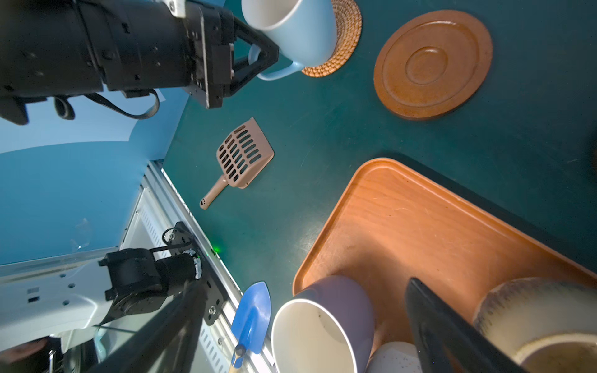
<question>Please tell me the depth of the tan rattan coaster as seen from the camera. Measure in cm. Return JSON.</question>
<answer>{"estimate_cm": 28.7}</answer>
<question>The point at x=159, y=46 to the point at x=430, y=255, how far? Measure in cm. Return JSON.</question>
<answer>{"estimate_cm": 28.9}</answer>
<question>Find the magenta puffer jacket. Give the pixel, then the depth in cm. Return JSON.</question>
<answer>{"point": null, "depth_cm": null}</answer>
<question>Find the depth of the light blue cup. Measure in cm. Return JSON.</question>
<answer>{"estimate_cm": 20.8}</answer>
